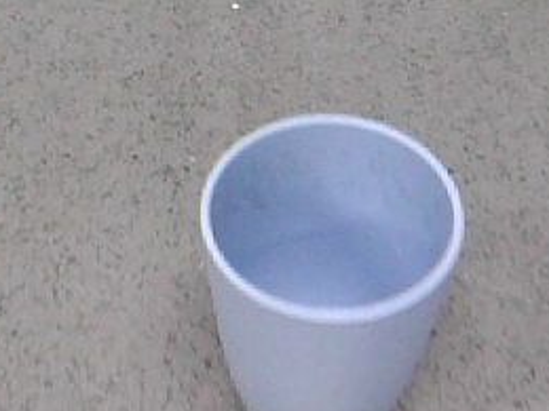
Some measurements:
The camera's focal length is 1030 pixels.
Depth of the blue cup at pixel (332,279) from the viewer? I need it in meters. 0.37 m.
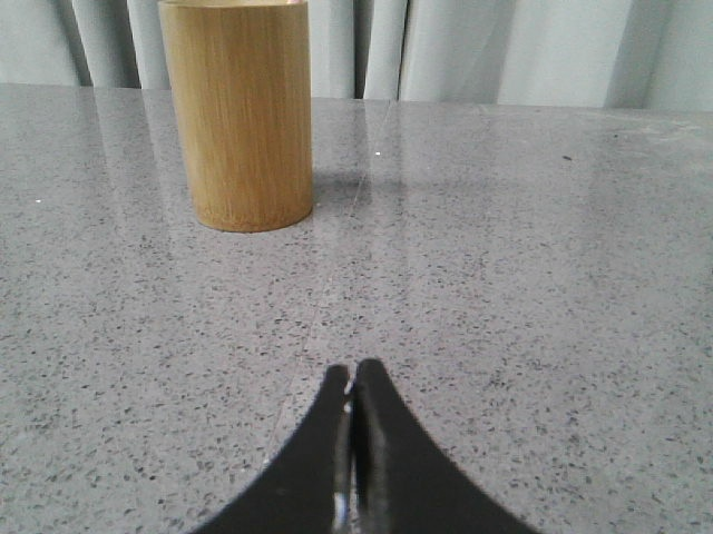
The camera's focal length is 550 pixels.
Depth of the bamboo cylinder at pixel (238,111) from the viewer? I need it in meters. 0.30 m.
